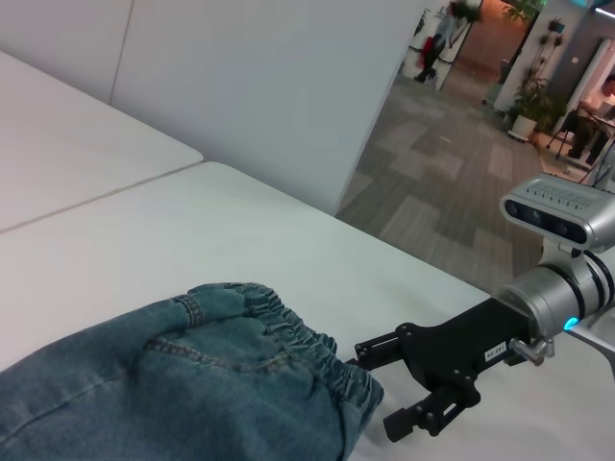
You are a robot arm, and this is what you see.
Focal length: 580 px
(1) I want to know how far pixel <219, 133> is from the camera.
Solution: ~0.854 m.
(2) How far apart are pixel <356, 158> and pixel <525, 19> in real space, point to point?
Solution: ~5.650 m.
(3) Under 9.7 m from the camera, pixel <503, 113>? (Y/N)
Solution: Y.
